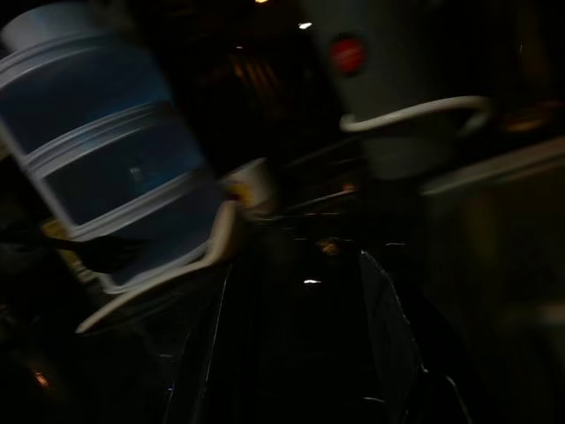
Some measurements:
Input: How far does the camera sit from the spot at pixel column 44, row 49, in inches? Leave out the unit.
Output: 17.1
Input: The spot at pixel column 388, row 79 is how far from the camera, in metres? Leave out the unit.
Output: 0.408
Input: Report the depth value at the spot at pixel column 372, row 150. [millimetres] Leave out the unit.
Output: 449
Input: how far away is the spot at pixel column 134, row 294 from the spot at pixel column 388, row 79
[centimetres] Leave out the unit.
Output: 38.7
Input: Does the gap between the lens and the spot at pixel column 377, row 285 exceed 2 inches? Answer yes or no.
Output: yes
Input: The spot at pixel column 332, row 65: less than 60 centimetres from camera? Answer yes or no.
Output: yes
